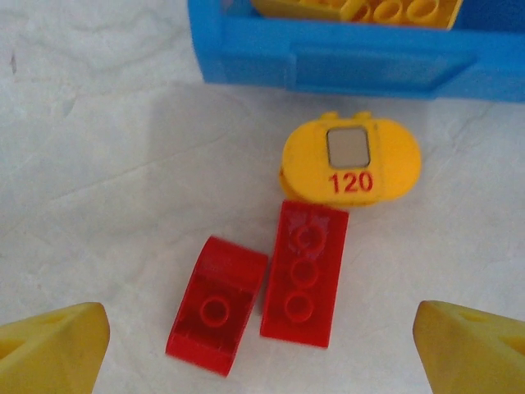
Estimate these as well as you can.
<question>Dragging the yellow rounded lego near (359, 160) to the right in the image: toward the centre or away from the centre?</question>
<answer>Away from the centre</answer>
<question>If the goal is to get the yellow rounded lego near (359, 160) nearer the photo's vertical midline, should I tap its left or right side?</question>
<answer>Right</answer>
